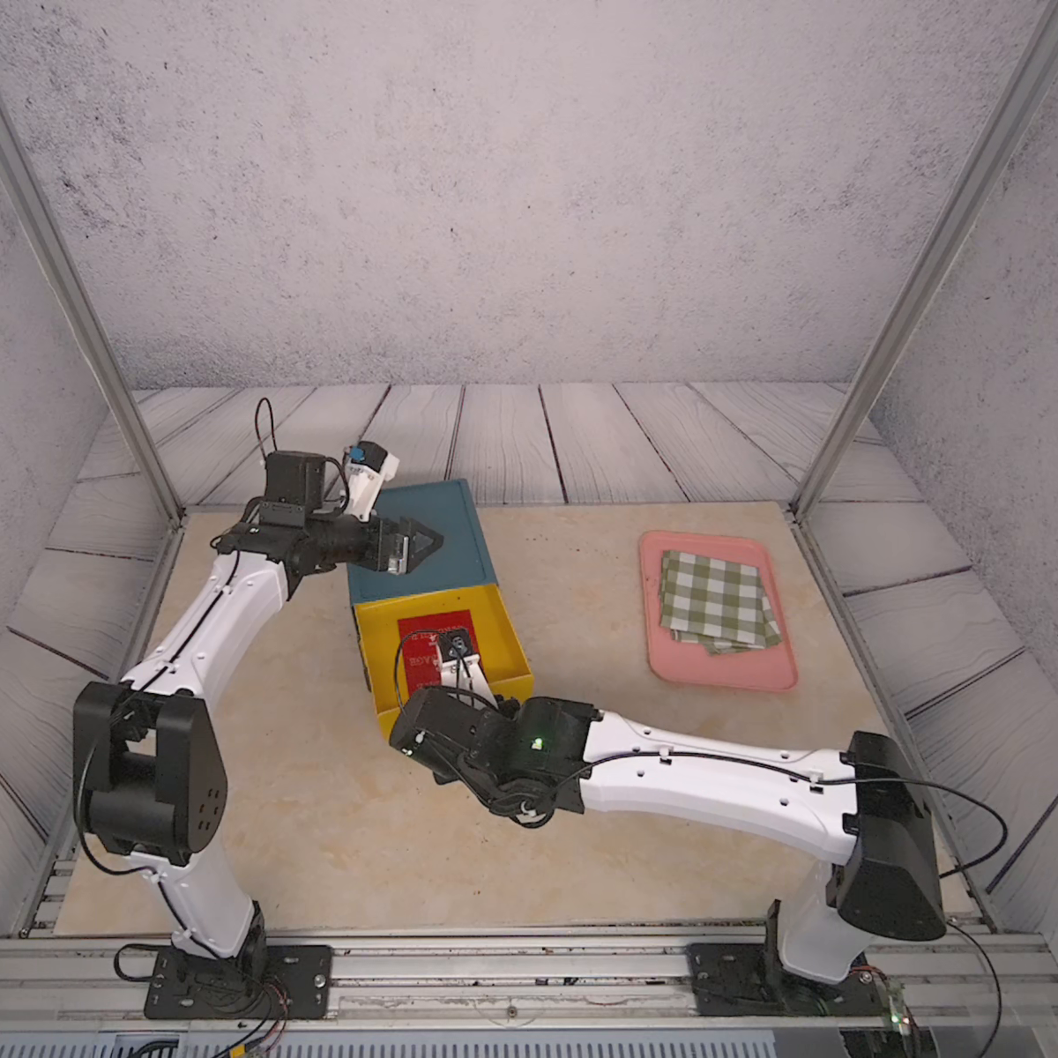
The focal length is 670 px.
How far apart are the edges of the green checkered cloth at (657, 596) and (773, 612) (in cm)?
18.3
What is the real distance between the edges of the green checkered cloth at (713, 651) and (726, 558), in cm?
17.8
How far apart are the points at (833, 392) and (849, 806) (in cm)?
86.6
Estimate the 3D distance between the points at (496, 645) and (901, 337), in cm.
75.1
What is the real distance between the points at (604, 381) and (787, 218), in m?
0.326
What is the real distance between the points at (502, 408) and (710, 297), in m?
0.352
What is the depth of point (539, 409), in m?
1.123
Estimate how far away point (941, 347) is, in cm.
92.2
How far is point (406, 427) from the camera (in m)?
1.142
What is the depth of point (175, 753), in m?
0.466
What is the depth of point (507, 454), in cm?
118.8
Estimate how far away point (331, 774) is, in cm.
91.3
